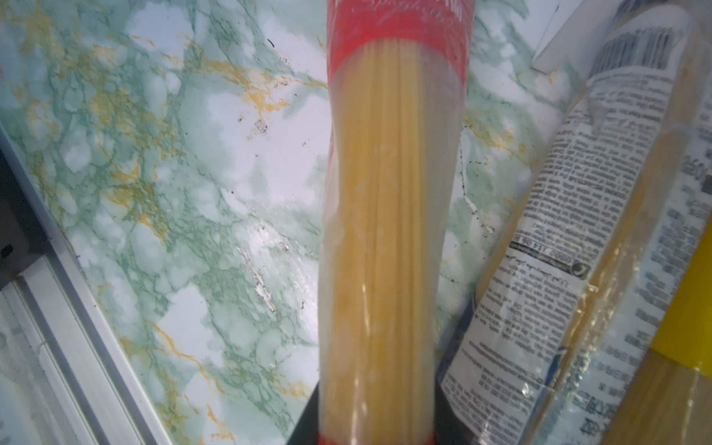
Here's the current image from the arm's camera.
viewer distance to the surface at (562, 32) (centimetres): 15
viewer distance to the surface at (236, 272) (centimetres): 18
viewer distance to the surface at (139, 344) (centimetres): 19
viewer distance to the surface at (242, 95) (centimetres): 18
